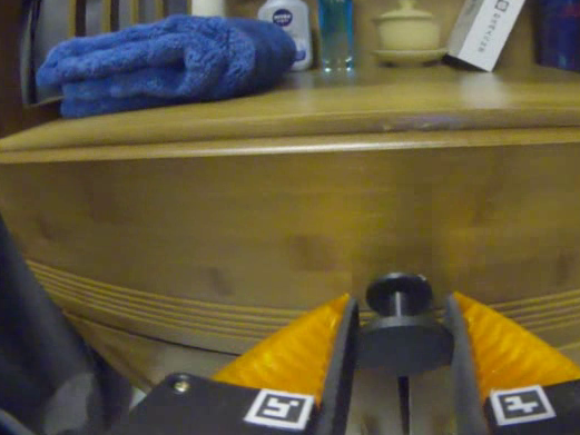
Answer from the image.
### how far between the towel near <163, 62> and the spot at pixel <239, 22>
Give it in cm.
5.7

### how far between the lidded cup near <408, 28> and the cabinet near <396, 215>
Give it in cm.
29.5

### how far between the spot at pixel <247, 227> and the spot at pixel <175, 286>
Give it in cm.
6.2

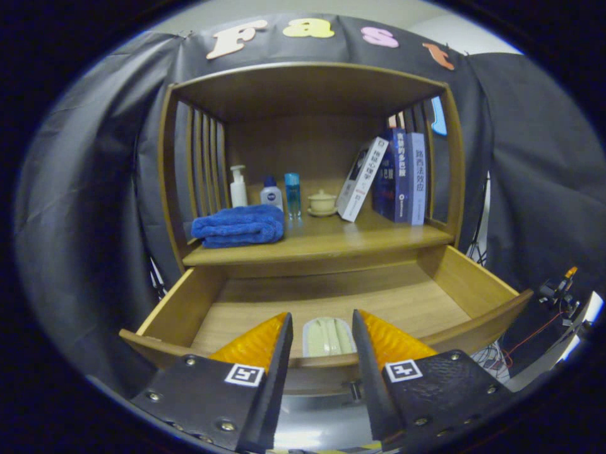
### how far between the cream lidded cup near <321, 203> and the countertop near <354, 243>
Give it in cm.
23.4

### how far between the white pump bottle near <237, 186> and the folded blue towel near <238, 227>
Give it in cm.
24.0

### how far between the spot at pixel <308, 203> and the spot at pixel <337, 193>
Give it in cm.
10.3

